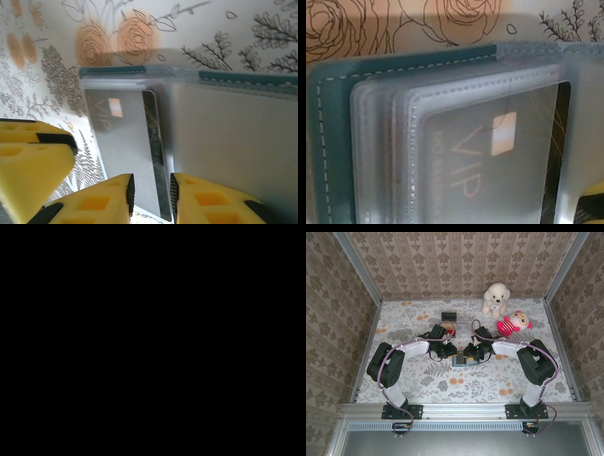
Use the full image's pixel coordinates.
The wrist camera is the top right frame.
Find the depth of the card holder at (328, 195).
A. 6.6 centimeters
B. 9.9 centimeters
B.
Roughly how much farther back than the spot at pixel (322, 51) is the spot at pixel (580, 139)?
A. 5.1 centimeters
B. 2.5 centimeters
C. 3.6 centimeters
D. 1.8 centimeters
C.
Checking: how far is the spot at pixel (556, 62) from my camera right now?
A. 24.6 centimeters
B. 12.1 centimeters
B.
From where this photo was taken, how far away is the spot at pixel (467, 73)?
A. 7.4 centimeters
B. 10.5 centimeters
B.
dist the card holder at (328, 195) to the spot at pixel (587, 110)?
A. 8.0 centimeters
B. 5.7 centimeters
A.
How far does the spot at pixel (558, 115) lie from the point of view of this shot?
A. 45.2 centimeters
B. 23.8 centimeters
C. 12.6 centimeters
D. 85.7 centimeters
C.
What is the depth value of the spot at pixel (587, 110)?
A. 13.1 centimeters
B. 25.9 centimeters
A.
